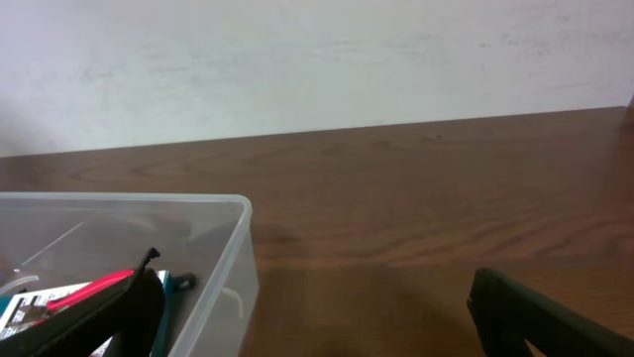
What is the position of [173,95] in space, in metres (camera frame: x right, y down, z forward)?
(-0.255, -0.148, 0.582)

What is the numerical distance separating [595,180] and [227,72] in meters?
0.567

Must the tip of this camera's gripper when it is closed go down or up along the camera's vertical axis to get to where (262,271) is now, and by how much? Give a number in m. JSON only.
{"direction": "down", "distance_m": 0.062}

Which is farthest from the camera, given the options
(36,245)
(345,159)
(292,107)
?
(292,107)

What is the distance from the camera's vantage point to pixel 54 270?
35.8cm

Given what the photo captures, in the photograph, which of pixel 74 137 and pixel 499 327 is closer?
pixel 499 327

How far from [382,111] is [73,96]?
570 mm

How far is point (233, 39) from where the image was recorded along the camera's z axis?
53.2 centimetres

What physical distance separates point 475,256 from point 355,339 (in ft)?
0.497

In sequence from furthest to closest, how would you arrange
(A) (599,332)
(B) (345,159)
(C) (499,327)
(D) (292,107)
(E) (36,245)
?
(D) (292,107), (B) (345,159), (E) (36,245), (C) (499,327), (A) (599,332)

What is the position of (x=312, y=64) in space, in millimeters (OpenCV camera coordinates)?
(-3, -194, 555)

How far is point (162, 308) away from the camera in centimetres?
9.7

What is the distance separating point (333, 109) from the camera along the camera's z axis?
0.597 metres

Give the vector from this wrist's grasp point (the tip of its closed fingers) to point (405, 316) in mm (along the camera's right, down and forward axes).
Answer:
(78, 84, 177)

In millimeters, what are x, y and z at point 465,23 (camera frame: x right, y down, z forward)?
(246, -251, 520)

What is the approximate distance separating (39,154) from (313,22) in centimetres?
60.9

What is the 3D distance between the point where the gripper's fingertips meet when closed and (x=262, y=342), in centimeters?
20.3

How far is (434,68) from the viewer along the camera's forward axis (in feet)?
1.830

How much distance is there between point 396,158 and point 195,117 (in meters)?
0.376

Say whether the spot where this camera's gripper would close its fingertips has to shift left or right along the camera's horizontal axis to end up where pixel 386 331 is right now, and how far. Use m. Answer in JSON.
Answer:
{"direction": "right", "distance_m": 0.060}

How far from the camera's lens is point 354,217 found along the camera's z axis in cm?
39.1

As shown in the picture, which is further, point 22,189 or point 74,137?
point 74,137

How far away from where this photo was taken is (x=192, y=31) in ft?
1.725

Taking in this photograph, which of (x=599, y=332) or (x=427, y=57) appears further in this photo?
(x=427, y=57)

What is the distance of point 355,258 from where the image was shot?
334mm

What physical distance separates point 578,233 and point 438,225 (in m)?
0.139

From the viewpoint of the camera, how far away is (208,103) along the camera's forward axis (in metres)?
0.590
